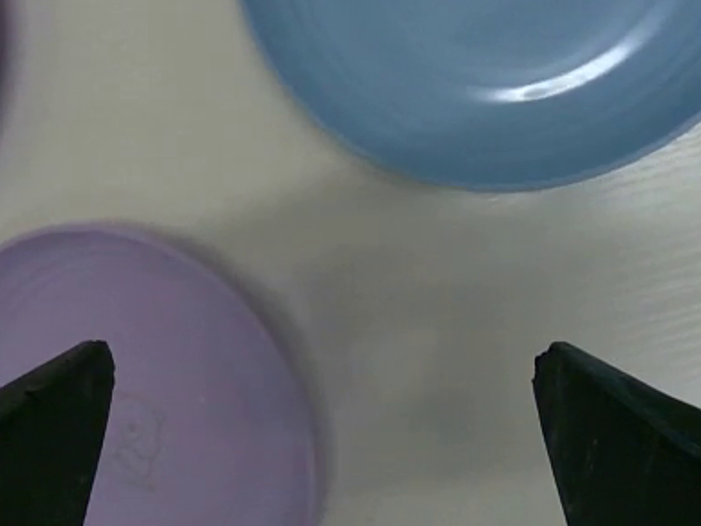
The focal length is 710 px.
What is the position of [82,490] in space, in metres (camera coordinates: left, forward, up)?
(0.050, 0.130, -0.042)

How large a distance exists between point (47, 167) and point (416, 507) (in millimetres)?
223

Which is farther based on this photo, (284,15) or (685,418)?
(284,15)

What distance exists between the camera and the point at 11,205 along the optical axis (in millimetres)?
331

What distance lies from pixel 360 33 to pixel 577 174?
99 millimetres

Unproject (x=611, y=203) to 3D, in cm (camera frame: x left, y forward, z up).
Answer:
(-9.6, 26.3, 2.2)

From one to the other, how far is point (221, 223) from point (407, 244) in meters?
0.08

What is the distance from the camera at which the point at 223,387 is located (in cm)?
31.4

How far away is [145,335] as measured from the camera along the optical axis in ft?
1.05

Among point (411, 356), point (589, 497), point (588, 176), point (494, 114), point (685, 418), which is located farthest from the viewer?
point (411, 356)

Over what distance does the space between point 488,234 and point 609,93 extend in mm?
67

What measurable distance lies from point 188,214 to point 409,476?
0.14m

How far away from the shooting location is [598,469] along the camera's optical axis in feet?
0.38

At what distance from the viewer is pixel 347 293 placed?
29.3cm

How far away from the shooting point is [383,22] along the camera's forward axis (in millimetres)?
271

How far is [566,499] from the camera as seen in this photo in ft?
0.43

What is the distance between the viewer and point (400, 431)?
29.5cm

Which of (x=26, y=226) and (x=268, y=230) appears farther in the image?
(x=26, y=226)

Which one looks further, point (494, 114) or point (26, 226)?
point (26, 226)

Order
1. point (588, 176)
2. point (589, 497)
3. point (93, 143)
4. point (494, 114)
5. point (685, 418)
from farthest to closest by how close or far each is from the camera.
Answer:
point (93, 143) → point (494, 114) → point (588, 176) → point (589, 497) → point (685, 418)

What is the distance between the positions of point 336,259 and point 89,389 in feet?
0.55

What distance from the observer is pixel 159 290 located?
315 millimetres

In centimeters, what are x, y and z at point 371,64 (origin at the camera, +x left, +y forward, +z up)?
(-0.8, 27.4, 7.7)
